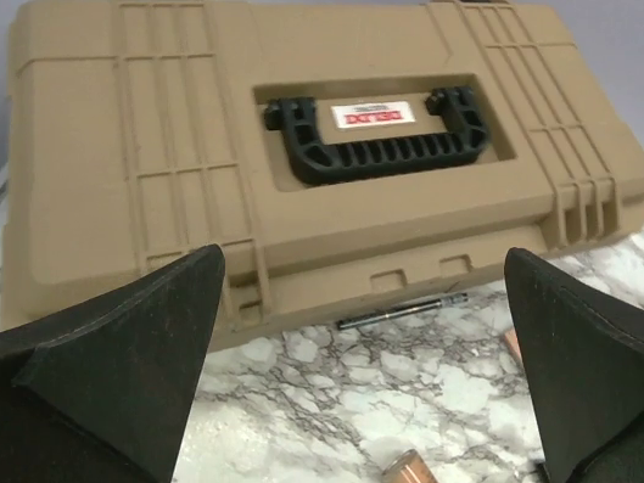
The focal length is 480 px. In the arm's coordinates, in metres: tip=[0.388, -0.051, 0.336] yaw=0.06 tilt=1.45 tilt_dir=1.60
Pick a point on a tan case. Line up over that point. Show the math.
Tan case: at (146, 158)
Spot straight below the gripper: (270, 412)
Error right in the image ≈ -0.098 m
Error up in the image ≈ 0.092 m
Image right, in the arm's axes = (cos(yaw), sin(yaw)) = (cos(0.06), sin(0.06)) = (0.998, 0.060)
Image up, in the arm's axes = (-sin(yaw), cos(yaw)) = (-0.060, 0.998)
Move = error right × image right + error up × image up = -0.098 × (0.998, 0.060) + 0.092 × (-0.060, 0.998) = (-0.103, 0.086) m
New position = tip + move = (0.388, -0.051) + (-0.103, 0.086) = (0.285, 0.035) m
Distance to move = √((-0.103)² + 0.086²) = 0.134 m
Already lined up (within 0.02 m)? 0.134 ≥ 0.02, so no
